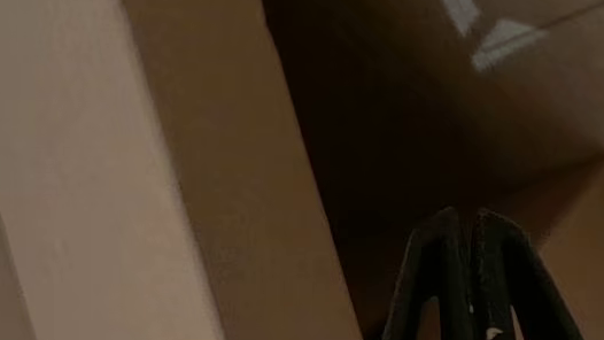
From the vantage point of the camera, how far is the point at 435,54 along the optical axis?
27.1 cm

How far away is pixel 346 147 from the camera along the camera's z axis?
33.0 cm

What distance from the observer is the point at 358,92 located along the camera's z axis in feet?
1.008

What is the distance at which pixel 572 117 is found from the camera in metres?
0.244

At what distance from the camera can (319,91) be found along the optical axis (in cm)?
32.4

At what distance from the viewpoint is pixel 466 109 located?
274 mm

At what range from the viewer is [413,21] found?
0.271 meters

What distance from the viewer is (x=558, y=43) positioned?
0.770 ft

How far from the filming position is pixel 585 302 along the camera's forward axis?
0.202m
